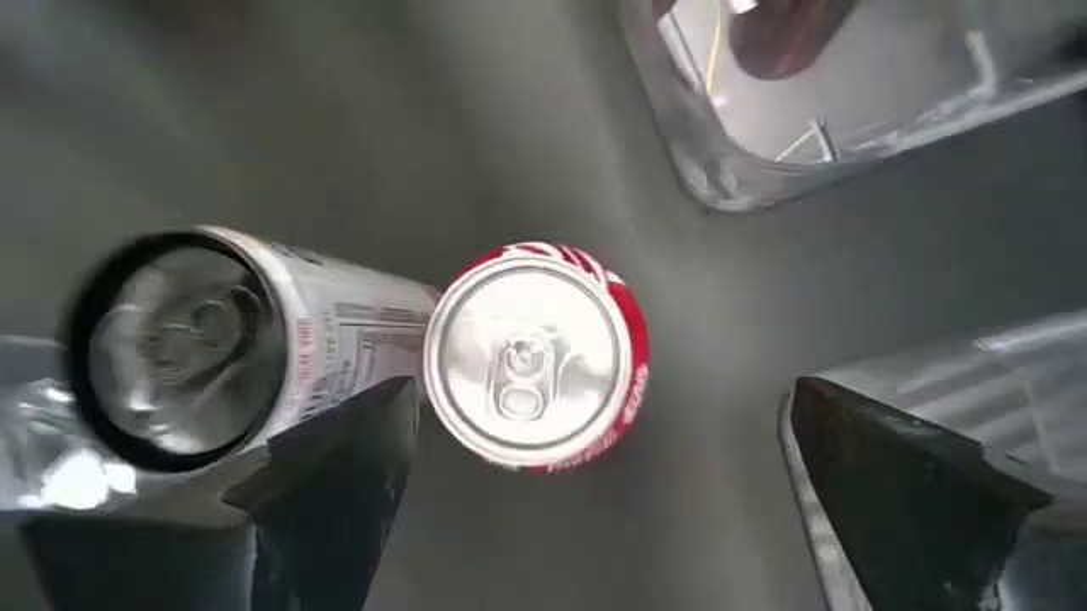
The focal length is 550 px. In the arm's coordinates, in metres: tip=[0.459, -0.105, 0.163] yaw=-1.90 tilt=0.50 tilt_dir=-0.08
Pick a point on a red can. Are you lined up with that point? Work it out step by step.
Red can: at (535, 357)
Spot straight below the gripper: (609, 398)
Error right in the image ≈ -0.018 m
Error up in the image ≈ 0.010 m
Image right, in the arm's axes = (cos(yaw), sin(yaw)) = (cos(-1.90), sin(-1.90)) = (-0.323, -0.946)
Image up, in the arm's axes = (-sin(yaw), cos(yaw)) = (0.946, -0.323)
Move = error right * image right + error up * image up = -0.018 * (-0.323, -0.946) + 0.010 * (0.946, -0.323) = (0.015, 0.014) m
Goal = tip + move = (0.459, -0.105) + (0.015, 0.014) = (0.474, -0.091) m
Length of the move = sqrt(0.015^2 + 0.014^2) = 0.021 m
Lined up (within 0.02 m)? 0.021 >= 0.02, so no
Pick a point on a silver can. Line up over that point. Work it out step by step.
Silver can: at (204, 365)
Spot straight below the gripper: (609, 398)
Error right in the image ≈ -0.090 m
Error up in the image ≈ 0.006 m
Image right, in the arm's axes = (cos(yaw), sin(yaw)) = (cos(-1.90), sin(-1.90)) = (-0.323, -0.946)
Image up, in the arm's axes = (-sin(yaw), cos(yaw)) = (0.946, -0.323)
Move = error right * image right + error up * image up = -0.090 * (-0.323, -0.946) + 0.006 * (0.946, -0.323) = (0.035, 0.083) m
Goal = tip + move = (0.459, -0.105) + (0.035, 0.083) = (0.494, -0.022) m
Length of the move = sqrt(0.035^2 + 0.083^2) = 0.090 m
Lined up before moving (within 0.02 m)? 0.090 >= 0.02, so no
